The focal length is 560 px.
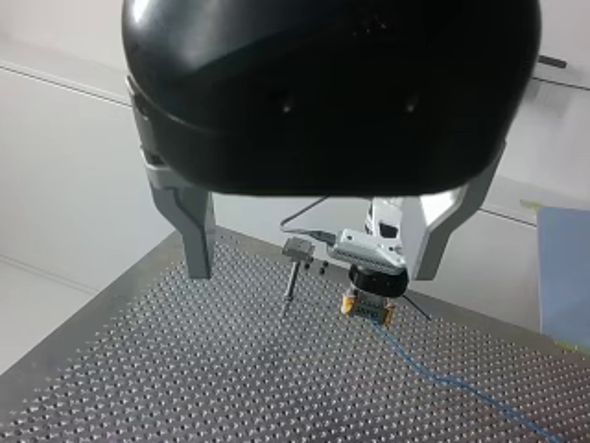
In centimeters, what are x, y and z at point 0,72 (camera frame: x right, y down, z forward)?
(-86.1, -43.5, 162.4)

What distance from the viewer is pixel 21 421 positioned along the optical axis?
589mm

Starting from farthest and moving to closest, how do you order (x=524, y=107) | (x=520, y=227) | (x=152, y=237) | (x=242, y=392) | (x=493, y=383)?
(x=152, y=237) → (x=524, y=107) → (x=520, y=227) → (x=493, y=383) → (x=242, y=392)

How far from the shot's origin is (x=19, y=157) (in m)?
1.725

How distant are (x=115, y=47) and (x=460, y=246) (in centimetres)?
120.4

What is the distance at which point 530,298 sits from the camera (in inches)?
57.33

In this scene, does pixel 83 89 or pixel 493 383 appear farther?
pixel 83 89

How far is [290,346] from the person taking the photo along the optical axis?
810mm

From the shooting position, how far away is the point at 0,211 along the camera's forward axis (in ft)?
6.010

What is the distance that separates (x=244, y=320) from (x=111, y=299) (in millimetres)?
198

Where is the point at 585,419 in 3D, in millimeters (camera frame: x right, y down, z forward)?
(413, 283, 811)

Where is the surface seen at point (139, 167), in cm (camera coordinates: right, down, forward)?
(-45.5, -15.9, 162.5)

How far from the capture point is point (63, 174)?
1706 mm

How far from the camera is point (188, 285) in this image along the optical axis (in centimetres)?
88.9

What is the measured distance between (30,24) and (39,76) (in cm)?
33.7

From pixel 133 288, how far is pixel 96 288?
109.9 cm

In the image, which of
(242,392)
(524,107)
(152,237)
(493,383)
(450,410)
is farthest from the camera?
(152,237)

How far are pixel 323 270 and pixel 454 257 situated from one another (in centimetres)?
57.5

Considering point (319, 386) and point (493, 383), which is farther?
point (493, 383)

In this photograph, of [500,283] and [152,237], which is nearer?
[500,283]

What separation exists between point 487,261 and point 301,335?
0.780m

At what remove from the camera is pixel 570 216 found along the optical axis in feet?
4.884

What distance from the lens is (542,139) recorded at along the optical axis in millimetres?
1554
